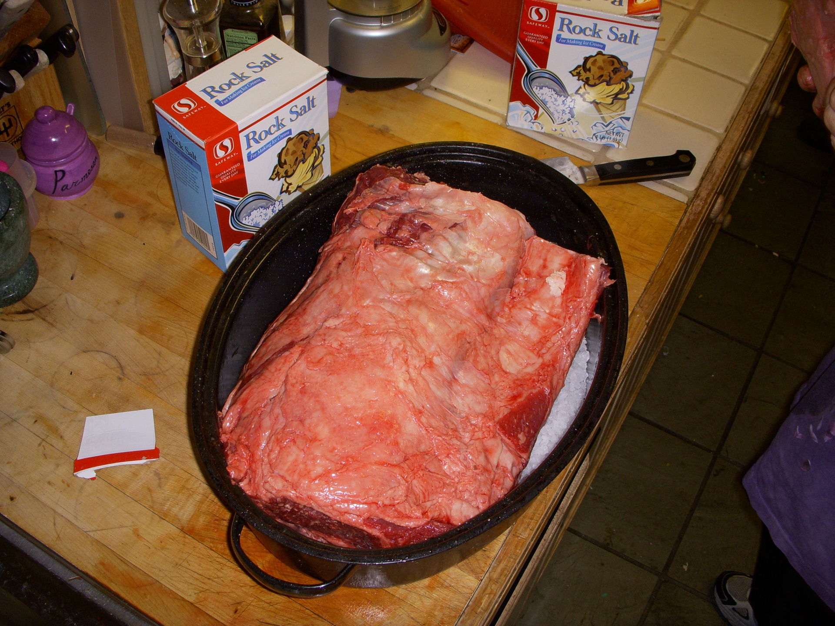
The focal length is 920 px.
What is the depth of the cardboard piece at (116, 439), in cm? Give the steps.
Endpoints: (73, 463), (158, 449)
True size ~ 7.6 cm
Size in pixels = sqrt((158 - 73)**2 + (463 - 449)**2) = 86 px
Depth = focal length * true size / size in pixels = 920 * 7.6 / 86 = 81.3 cm
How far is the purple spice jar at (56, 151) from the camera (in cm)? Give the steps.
Endpoints: (69, 103), (68, 199)
True size ~ 10.3 cm
Size in pixels = sqrt((69 - 68)**2 + (199 - 103)**2) = 96 px
Depth = focal length * true size / size in pixels = 920 * 10.3 / 96 = 98.7 cm
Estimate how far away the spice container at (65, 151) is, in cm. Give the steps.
Endpoints: (69, 103), (69, 199)
True size ~ 10.3 cm
Size in pixels = 199 - 103 = 96 px
Depth = focal length * true size / size in pixels = 920 * 10.3 / 96 = 98.7 cm
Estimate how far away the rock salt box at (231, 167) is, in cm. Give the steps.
Endpoints: (176, 206), (325, 69)
True size ~ 20.7 cm
Size in pixels = sqrt((325 - 176)**2 + (206 - 69)**2) = 202 px
Depth = focal length * true size / size in pixels = 920 * 20.7 / 202 = 94.3 cm
